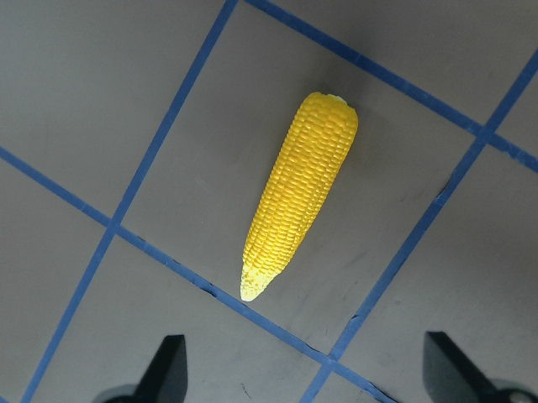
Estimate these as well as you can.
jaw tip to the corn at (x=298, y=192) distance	5.9 inches
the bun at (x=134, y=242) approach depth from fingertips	no bun in this image
